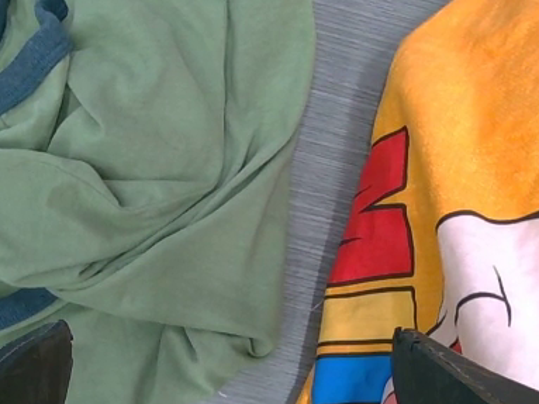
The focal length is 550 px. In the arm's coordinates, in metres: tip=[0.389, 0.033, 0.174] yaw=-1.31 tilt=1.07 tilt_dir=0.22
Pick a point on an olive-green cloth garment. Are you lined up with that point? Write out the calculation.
Olive-green cloth garment: at (111, 178)
Spot straight below the gripper: (214, 361)
Gap right in the image ≈ -0.051 m
Gap up in the image ≈ 0.085 m
Image right, in the arm's axes = (cos(yaw), sin(yaw)) = (cos(-1.31), sin(-1.31)) = (0.258, -0.966)
Image up, in the arm's axes = (-sin(yaw), cos(yaw)) = (0.966, 0.258)
Move = gap right × image right + gap up × image up = -0.051 × (0.258, -0.966) + 0.085 × (0.966, 0.258) = (0.069, 0.071) m
Target = tip + move = (0.389, 0.033) + (0.069, 0.071) = (0.458, 0.104) m
Distance to move = √(0.069² + 0.071²) = 0.099 m
Lined up (within 0.02 m)? 0.099 ≥ 0.02, so no
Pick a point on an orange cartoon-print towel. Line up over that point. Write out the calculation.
Orange cartoon-print towel: at (518, 220)
Spot straight below the gripper: (214, 361)
Gap right in the image ≈ 0.113 m
Gap up in the image ≈ 0.051 m
Image right, in the arm's axes = (cos(yaw), sin(yaw)) = (cos(-1.31), sin(-1.31)) = (0.258, -0.966)
Image up, in the arm's axes = (-sin(yaw), cos(yaw)) = (0.966, 0.258)
Move = gap right × image right + gap up × image up = 0.113 × (0.258, -0.966) + 0.051 × (0.966, 0.258) = (0.078, -0.096) m
Target = tip + move = (0.389, 0.033) + (0.078, -0.096) = (0.467, -0.063) m
Distance to move = √(0.078² + (-0.096)²) = 0.124 m
Lined up to begin with (within 0.02 m)? 0.124 ≥ 0.02, so no
